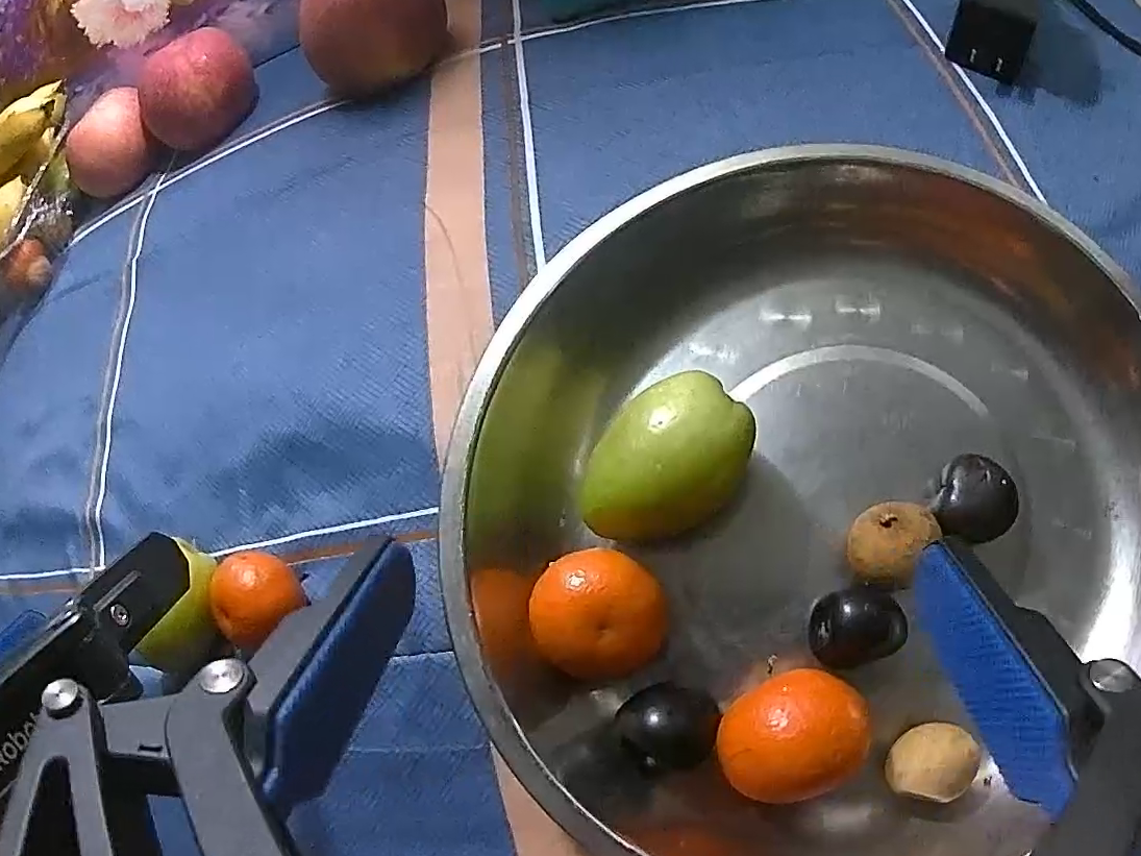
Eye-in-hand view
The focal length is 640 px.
Question: width of the green fruit at (665, 464), in mm? Return JSON.
Answer: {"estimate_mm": 51}

